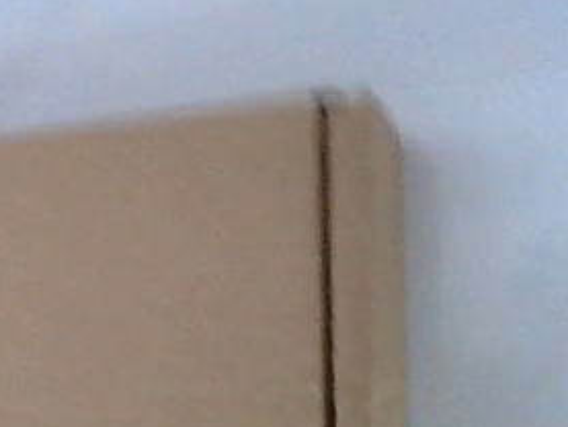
Compute the depth of the point at (415,257) in camera coordinates. Report lengths in m. Number only.

0.211

depth of the point at (546,288)
Report lengths in m. Number only.

0.201

How far off is the point at (171,352) from whoever took this picture? Report lengths in m. Number only.

0.169

Guess how far the point at (288,193) is from the lens. Report lengths in m. Number only.

0.167

Which is closer to the camera if you compare the point at (327,19) and the point at (208,124)?

point at (208,124)

